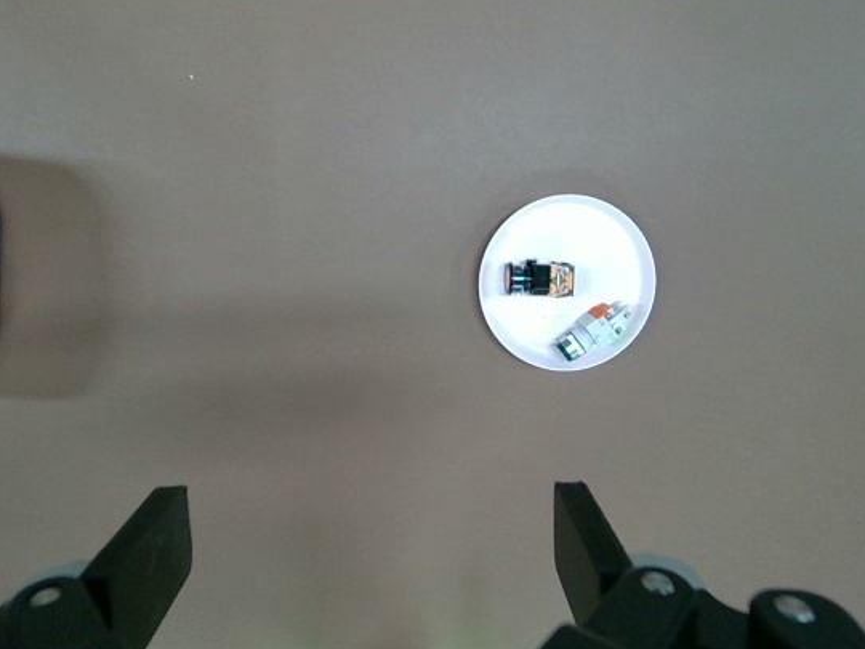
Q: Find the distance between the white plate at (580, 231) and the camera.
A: 64.9 cm.
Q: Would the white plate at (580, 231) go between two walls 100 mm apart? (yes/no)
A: No.
